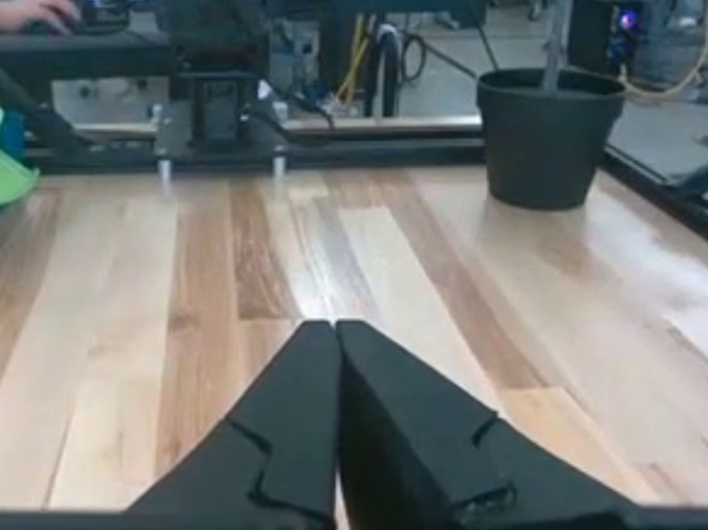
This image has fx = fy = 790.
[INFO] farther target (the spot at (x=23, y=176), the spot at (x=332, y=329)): spot at (x=23, y=176)
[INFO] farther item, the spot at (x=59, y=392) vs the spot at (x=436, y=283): spot at (x=436, y=283)
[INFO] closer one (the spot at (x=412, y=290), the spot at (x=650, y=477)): spot at (x=650, y=477)
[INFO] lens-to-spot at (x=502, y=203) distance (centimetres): 68.9
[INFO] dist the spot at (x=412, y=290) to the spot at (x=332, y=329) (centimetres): 43.1
